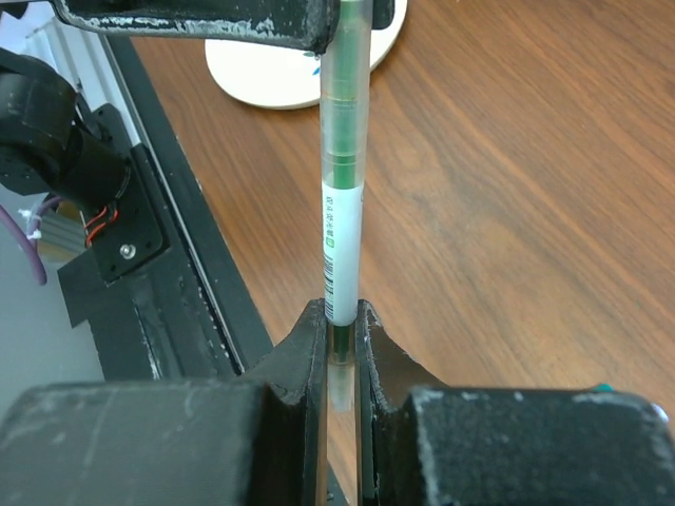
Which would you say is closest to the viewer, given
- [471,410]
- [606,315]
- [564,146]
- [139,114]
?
[471,410]

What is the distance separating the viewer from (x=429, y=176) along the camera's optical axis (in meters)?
0.335

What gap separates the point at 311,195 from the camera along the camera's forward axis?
359 mm

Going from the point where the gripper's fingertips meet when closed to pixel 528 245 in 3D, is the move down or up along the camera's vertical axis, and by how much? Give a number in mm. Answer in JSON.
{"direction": "up", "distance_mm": 28}

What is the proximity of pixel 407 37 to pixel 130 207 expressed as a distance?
0.305 meters

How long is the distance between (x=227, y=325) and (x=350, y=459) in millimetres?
144

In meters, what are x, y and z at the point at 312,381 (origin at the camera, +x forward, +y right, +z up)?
(0.086, -0.007, -0.025)

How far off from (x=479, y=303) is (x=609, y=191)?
12.4 centimetres

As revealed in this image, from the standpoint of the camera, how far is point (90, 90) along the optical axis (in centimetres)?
47.4

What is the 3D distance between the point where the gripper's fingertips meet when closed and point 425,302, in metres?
0.170

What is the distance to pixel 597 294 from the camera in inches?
10.98

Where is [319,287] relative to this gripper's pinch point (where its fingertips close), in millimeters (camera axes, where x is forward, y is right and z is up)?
(184, -20, -4)

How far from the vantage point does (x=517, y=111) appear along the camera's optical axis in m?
0.332

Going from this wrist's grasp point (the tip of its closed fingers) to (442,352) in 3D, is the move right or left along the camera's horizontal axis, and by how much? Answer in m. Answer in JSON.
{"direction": "right", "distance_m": 0.070}

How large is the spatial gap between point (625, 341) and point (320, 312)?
237 millimetres

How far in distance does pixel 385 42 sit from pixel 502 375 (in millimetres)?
297

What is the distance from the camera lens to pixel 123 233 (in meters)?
0.387

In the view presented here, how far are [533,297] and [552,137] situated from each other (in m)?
0.128

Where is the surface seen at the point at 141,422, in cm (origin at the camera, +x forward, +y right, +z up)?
(3.2, -1.6, -1.3)

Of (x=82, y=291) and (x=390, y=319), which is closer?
(x=390, y=319)

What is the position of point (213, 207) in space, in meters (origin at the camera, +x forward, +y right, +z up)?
(0.384, -0.123, 0.049)

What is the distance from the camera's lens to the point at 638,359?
0.859 ft

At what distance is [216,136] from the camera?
40.6 cm

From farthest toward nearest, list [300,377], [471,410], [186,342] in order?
1. [186,342]
2. [300,377]
3. [471,410]

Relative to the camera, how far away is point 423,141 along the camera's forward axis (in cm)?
34.6

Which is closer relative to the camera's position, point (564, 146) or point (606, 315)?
point (606, 315)
